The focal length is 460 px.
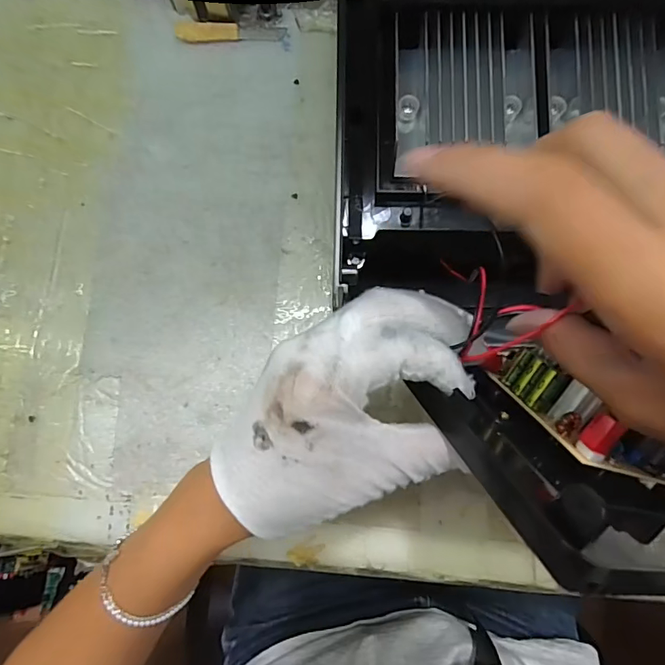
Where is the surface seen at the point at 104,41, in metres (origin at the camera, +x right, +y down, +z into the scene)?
(-0.177, -0.226, 0.356)

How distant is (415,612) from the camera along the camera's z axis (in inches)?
16.44

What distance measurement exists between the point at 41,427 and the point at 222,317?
0.144 m

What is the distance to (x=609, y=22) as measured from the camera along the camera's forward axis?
0.721ft

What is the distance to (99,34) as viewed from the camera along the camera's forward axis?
35.6 cm

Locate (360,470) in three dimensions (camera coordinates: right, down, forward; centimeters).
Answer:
(1.1, 5.4, 18.0)

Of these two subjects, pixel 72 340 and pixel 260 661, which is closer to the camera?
pixel 72 340

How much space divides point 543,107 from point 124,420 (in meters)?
0.309

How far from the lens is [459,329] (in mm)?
186

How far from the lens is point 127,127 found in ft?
1.145

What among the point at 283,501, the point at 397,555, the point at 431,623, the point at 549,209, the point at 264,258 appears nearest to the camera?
the point at 549,209

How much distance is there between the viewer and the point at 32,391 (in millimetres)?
319

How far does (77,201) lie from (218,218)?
105 millimetres

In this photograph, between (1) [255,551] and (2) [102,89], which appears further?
(2) [102,89]

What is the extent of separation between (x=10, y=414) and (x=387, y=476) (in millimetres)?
279

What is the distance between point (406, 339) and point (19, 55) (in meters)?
0.396

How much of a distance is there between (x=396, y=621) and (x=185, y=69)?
0.489 m

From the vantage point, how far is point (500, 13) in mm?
221

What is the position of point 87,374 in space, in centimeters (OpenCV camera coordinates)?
(-17.1, 3.0, 32.0)

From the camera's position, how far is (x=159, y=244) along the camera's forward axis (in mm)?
333

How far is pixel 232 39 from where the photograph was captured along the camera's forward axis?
34.8 cm

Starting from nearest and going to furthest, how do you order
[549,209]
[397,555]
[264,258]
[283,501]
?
[549,209] → [283,501] → [397,555] → [264,258]
